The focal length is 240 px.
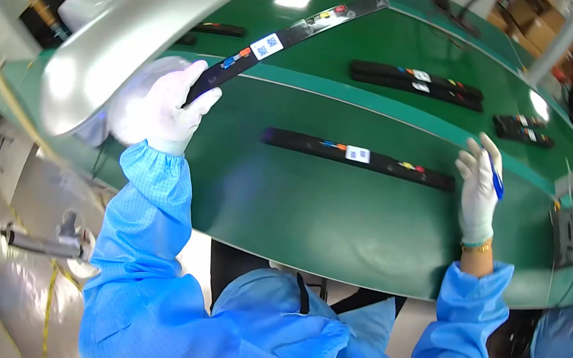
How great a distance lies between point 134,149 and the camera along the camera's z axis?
28.0cm

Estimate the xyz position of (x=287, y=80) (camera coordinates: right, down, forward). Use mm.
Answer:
(4, -185, 433)

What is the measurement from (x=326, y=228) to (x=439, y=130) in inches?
10.87

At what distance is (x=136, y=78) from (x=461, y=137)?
0.645m

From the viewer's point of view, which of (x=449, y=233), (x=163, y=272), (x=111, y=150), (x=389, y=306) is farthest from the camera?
(x=389, y=306)

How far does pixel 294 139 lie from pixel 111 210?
0.300 metres

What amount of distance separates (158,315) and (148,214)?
157 mm

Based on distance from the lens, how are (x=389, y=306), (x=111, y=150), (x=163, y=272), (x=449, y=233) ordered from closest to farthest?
(x=163, y=272)
(x=449, y=233)
(x=111, y=150)
(x=389, y=306)

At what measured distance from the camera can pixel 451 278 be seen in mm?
292

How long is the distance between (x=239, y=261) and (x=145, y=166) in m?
0.397

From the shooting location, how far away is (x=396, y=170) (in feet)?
1.197

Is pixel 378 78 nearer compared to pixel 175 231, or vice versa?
pixel 175 231

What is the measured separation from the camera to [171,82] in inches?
9.66

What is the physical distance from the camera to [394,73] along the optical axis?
0.421 m

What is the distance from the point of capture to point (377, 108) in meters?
0.400

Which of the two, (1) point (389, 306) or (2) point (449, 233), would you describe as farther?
(1) point (389, 306)

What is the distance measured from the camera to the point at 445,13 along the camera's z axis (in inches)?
22.31

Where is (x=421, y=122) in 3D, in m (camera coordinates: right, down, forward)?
(0.247, -0.100, 0.388)

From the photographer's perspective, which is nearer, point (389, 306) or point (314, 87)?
point (314, 87)

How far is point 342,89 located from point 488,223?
13.60 inches

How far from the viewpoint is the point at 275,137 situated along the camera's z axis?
1.259ft

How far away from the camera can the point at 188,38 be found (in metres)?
0.463

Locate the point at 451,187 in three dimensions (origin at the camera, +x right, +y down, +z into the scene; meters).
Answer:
(0.291, 0.018, 0.358)
